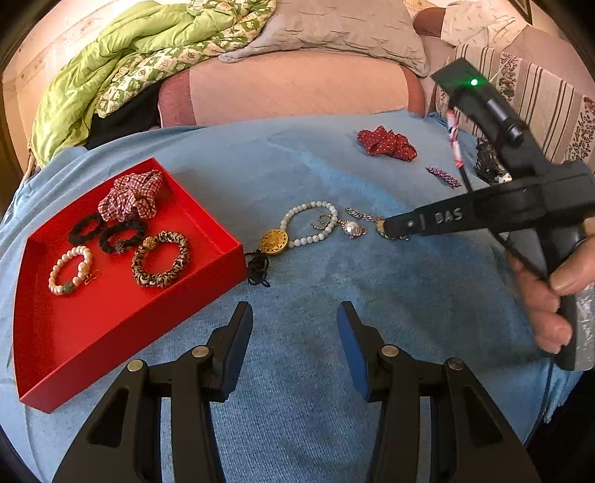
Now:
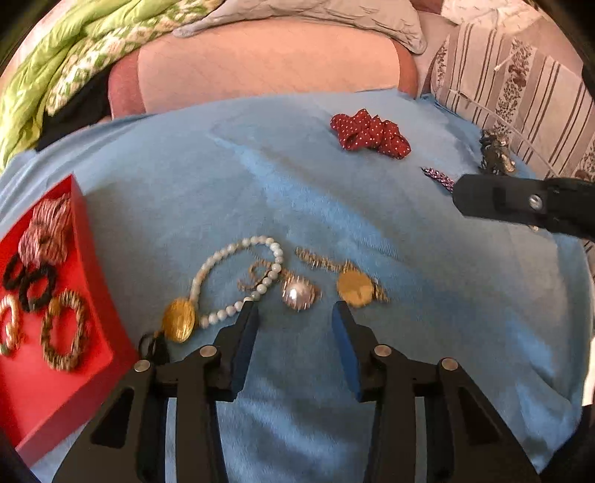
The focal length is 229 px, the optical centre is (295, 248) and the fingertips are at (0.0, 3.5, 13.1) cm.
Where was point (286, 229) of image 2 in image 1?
[338, 198]
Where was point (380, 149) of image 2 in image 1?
[395, 155]
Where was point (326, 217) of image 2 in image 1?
[363, 193]
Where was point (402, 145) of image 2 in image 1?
[411, 151]
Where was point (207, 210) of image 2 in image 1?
[282, 186]
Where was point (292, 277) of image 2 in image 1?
[346, 222]
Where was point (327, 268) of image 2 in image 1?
[367, 218]
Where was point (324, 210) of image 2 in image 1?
[361, 189]
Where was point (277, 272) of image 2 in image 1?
[336, 221]
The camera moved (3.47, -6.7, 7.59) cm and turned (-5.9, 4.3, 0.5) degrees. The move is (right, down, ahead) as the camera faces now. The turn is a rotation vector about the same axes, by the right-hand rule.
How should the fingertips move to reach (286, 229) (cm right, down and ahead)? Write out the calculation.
In image 1: (338, 198)
Lens distortion: small
With the camera's turn undone = (338, 198) rotated by (5.9, -4.3, -0.5) degrees = (321, 173)
Disparity in y = 173 - 229 = -56 px
Pixels from centre = 173 - 248 = -75 px
Depth = (focal length × move down - pixels from centre × move ahead) / disparity = (229 × (-6.7) - (-75) × 7.59) / (-56) = (-1534.3 - (-569.25)) / (-56) = -965.05 / (-56) = 17.2 cm
Right of the camera = (x - centre x) × depth / focal length = (286 - 295) × 17.2 / 229 = -0.7 cm
Down from the camera = (y - centre y) × depth / focal length = (229 - 248) × 17.2 / 229 = -1.4 cm
Offset = (right, down, depth) - fingertips = (-0.7, -1.4, 17.2) - (0.0, 3.5, 13.1) = (-0.7, -4.9, 4.1) cm
Between the fingers? no
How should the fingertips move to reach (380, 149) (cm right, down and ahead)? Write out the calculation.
In image 1: (395, 155)
Lens distortion: too large to triangulate
Depth ≈ 23.7 cm
Right of the camera ≈ 10.0 cm
Down from the camera ≈ -11.5 cm
Offset = (right, down, depth) - fingertips = (10.0, -11.5, 23.7) - (0.0, 3.5, 13.1) = (10.0, -15.0, 10.6) cm
Between the fingers? no
